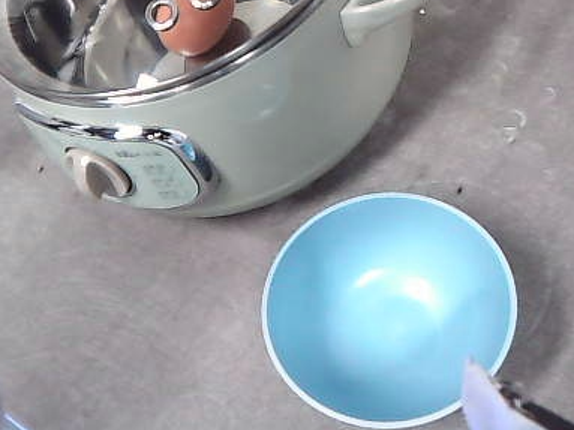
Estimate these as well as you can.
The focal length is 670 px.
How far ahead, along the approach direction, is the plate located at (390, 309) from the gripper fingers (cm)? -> Still 22.3 centimetres.
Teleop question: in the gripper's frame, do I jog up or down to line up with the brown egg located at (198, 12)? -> It's up in the gripper's frame.
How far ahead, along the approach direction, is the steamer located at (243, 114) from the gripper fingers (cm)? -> Still 22.1 centimetres.
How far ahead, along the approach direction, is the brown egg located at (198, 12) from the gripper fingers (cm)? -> Still 31.1 centimetres.
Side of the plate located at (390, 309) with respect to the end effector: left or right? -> Right, I think.
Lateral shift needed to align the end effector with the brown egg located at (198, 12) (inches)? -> Best guess: 0.9 inches to the left.
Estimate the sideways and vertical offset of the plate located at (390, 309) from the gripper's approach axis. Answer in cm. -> Shift 8.4 centimetres to the right and 8.8 centimetres down.
